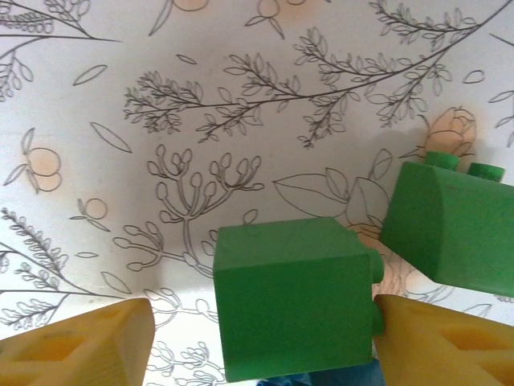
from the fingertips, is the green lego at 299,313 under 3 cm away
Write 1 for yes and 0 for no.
1
